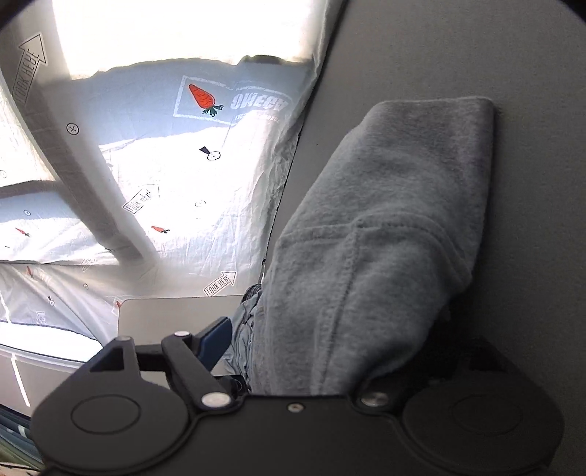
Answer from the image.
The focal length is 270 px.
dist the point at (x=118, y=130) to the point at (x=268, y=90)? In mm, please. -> 269
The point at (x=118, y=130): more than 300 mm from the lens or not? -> yes
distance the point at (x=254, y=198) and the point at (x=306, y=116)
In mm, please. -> 330
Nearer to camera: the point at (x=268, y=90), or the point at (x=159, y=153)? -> point at (x=268, y=90)
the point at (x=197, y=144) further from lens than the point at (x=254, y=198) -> no
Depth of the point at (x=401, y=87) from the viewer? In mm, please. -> 139
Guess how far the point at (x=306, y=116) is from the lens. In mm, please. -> 375
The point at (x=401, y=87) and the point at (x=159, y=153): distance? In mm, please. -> 458
